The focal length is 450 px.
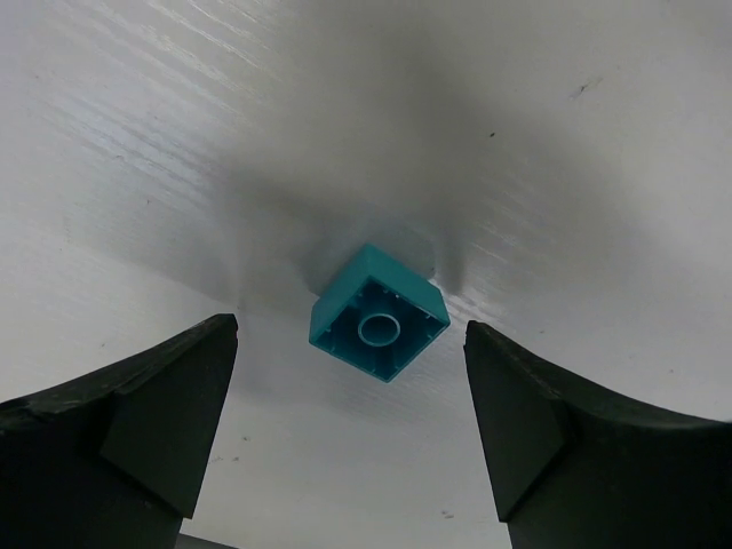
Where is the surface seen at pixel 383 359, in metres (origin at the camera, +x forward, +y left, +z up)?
(0.149, -0.006, -0.027)

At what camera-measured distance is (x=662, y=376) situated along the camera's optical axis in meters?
0.186

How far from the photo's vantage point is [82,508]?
0.071 metres

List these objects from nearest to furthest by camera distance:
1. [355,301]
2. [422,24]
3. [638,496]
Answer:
[638,496]
[422,24]
[355,301]

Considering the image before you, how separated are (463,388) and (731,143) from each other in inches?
4.79

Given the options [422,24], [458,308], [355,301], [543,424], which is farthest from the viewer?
[458,308]

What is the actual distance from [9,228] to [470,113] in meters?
0.145

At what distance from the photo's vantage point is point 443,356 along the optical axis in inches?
6.88

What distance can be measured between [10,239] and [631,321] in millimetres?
218

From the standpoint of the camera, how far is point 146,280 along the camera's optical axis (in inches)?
5.96

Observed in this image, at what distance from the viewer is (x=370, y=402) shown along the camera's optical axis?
0.614 feet

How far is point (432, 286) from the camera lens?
0.493ft

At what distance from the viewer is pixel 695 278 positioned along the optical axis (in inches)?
6.27

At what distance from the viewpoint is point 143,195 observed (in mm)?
135

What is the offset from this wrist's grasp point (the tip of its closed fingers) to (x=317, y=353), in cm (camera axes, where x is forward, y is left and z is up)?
(2.2, 1.2, -1.2)

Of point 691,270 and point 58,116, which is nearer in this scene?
point 58,116

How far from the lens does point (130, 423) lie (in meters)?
0.084

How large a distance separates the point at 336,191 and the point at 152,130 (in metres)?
0.054

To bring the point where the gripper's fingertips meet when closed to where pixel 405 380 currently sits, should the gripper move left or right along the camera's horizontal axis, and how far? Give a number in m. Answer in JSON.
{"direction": "right", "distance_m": 0.022}

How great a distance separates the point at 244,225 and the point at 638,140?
0.122 m

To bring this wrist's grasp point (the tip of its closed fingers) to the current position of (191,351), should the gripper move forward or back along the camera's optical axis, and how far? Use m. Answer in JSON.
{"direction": "back", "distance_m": 0.036}

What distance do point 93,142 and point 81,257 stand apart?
41mm

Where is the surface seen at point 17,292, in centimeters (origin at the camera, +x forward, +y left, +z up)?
(15.2, 11.9, -0.5)

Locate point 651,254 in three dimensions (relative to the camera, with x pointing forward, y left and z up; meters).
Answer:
(0.153, -0.098, 0.008)

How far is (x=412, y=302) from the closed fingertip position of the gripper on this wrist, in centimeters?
2.8

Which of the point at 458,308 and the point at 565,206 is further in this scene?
the point at 458,308

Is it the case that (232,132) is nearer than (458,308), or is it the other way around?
(232,132)
